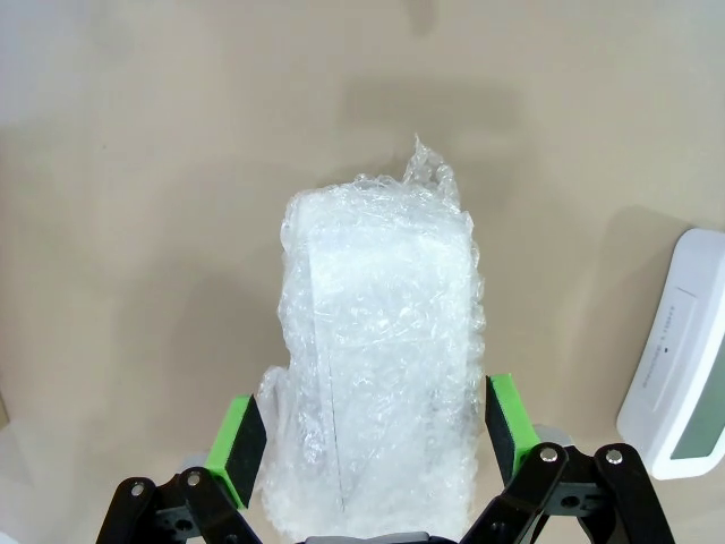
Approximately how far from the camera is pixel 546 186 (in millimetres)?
178

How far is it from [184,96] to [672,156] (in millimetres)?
252

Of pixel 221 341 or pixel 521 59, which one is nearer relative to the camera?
pixel 521 59

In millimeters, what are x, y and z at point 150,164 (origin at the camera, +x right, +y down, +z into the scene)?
(-109, -57, 182)

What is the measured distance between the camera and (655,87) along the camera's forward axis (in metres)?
0.161

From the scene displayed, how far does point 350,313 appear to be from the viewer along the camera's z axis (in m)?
0.108

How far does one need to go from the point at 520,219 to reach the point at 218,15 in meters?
0.177

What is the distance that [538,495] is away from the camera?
7.8cm

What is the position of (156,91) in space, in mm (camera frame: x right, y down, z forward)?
(-105, -94, 173)

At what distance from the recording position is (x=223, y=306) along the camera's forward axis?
19.9 centimetres

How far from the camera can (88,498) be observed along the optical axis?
248 millimetres

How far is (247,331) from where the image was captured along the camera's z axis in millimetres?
202

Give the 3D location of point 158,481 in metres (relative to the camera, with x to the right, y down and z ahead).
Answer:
(-0.143, 0.139, 0.235)

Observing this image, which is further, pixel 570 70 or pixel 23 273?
pixel 23 273

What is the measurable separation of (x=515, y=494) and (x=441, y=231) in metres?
0.068

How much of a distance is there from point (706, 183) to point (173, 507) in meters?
0.278

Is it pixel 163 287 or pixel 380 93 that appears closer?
pixel 380 93

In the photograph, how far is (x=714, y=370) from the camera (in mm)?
149

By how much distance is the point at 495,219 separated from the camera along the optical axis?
7.21 inches

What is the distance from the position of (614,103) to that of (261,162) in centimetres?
17.5

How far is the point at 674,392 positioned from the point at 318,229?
19.0 cm
